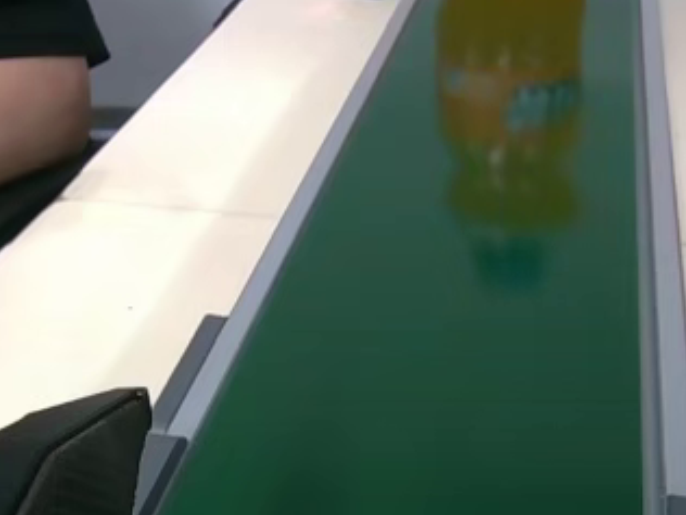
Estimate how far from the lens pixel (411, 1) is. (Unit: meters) That's 0.338 meters.
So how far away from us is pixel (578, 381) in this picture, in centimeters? Estimated at 15.8 centimeters.
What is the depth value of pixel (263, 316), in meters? 0.188 meters from the camera.
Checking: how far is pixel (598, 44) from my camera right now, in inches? Roughly 11.2 inches.
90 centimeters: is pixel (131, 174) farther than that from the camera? no
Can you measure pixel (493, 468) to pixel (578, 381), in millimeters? 27 millimeters
